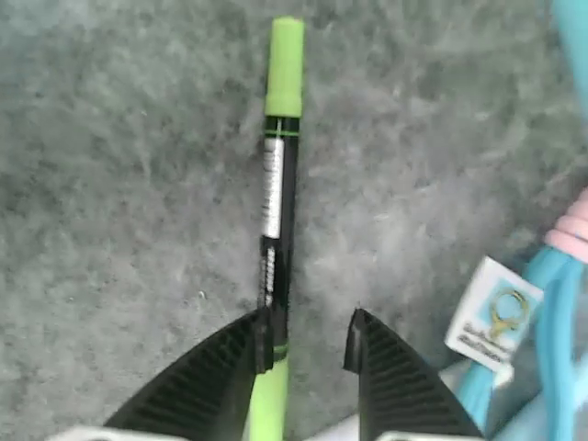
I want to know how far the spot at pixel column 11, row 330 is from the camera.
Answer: 139mm
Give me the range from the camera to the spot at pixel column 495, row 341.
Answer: 128mm
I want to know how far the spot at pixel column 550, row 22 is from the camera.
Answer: 110mm
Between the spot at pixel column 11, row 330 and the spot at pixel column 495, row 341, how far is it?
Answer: 158mm
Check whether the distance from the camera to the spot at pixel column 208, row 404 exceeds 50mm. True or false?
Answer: true
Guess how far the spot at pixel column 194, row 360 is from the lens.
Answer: 94mm
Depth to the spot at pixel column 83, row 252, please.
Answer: 130mm
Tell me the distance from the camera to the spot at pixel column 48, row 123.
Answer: 115mm
